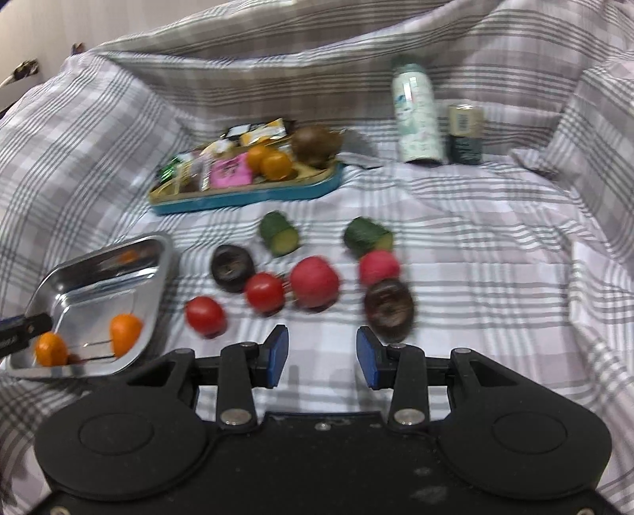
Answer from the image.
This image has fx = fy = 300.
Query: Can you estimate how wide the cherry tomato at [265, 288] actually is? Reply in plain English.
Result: To fit around the cherry tomato at [265, 288], the fingers should spread 31 mm.
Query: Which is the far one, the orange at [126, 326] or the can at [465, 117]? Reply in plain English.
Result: Between the orange at [126, 326] and the can at [465, 117], the greater distance from the camera belongs to the can.
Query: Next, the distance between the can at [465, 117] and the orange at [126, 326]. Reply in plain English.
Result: Straight-line distance, the can at [465, 117] to the orange at [126, 326]: 477 mm.
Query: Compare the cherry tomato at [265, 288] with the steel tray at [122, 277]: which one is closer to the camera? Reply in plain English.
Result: Out of the cherry tomato at [265, 288] and the steel tray at [122, 277], closest to the camera is the cherry tomato.
